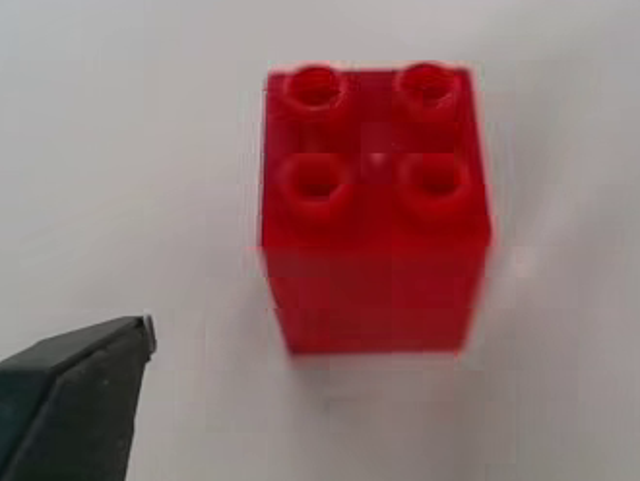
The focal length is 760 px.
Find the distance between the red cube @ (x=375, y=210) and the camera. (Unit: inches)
It's roughly 4.4 inches from the lens.
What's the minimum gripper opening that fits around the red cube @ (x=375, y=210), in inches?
Roughly 1.3 inches.
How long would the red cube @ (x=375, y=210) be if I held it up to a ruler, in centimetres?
Looks like 4.9 centimetres.
